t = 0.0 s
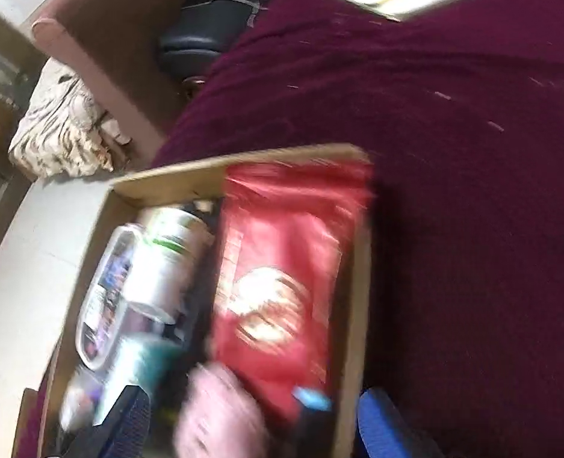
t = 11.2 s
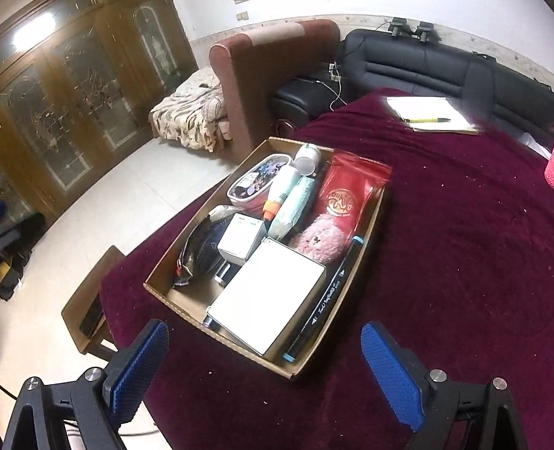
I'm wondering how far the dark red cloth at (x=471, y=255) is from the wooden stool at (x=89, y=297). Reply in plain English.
Just about 103.7 cm.
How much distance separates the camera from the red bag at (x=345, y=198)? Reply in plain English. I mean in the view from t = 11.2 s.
It's roughly 29.6 cm from the lens.
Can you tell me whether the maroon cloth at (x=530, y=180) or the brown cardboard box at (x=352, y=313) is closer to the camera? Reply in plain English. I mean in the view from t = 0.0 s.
The brown cardboard box is in front.
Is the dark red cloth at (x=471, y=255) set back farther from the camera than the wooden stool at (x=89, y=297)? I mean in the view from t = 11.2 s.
no
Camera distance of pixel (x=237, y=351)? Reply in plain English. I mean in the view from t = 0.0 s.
I'd estimate 17.6 cm.
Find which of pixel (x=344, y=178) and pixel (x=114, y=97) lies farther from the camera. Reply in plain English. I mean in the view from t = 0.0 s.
Pixel (x=114, y=97) is further away.
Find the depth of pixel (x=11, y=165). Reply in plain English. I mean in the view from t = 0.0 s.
Roughly 239.8 cm from the viewpoint.
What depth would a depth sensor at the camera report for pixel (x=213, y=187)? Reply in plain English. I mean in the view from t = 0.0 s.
27.0 cm.
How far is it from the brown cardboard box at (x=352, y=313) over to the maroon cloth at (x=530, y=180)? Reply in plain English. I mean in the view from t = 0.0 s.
Looks like 15.1 cm.
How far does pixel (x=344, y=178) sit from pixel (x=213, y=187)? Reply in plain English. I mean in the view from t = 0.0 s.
About 11.2 cm.
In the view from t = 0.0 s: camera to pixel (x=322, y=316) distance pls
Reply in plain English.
Maybe 17.2 cm.
